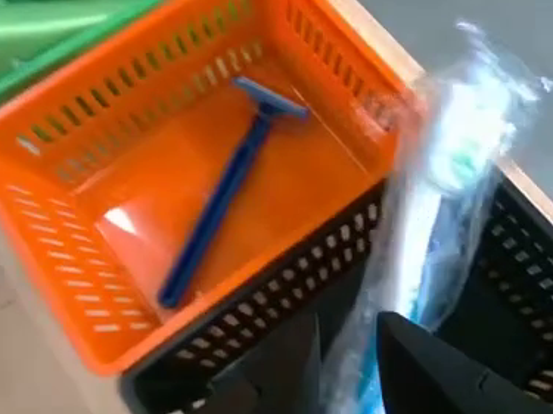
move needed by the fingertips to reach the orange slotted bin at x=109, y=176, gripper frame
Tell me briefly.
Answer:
10.9 cm to the left, 0.6 cm up and 13.6 cm forward.
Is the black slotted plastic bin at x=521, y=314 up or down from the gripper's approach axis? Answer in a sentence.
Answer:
Shift down.
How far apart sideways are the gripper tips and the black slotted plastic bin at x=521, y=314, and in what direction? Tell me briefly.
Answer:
About 8.2 cm to the right, I think.
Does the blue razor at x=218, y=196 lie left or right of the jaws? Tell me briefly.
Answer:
The blue razor at x=218, y=196? left.
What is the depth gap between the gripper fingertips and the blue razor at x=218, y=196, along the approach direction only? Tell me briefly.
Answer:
Looks like 12.3 cm.
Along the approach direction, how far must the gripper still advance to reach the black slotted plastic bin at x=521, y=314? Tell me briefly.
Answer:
The black slotted plastic bin at x=521, y=314: 8.8 cm.
